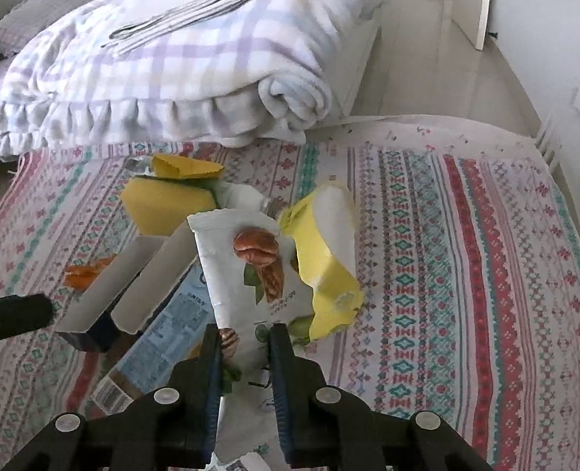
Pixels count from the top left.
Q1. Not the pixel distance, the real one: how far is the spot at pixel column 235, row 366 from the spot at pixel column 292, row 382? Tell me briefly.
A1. Estimated: 3.1 cm.

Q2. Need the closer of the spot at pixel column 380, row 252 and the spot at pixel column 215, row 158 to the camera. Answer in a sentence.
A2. It looks like the spot at pixel column 380, row 252 is nearer.

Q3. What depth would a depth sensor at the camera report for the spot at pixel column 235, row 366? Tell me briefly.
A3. Depth: 10.5 cm.

